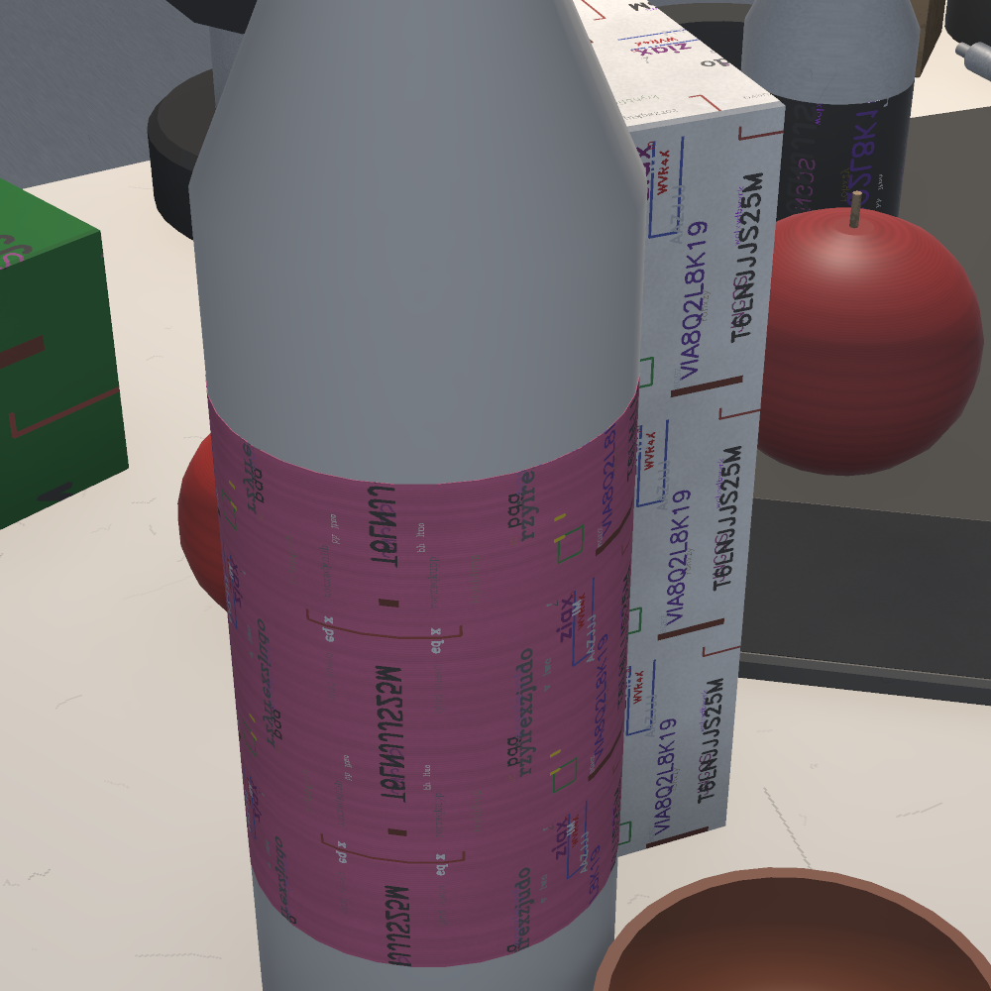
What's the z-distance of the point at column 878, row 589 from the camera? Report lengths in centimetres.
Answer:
53.8
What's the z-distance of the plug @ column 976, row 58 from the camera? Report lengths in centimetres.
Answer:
84.6
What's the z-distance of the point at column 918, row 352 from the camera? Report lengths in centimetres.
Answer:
55.4
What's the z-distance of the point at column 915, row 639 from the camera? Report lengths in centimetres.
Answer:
52.0
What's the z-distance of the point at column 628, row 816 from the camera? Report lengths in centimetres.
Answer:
46.2
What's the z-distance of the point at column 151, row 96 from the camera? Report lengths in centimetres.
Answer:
294.0
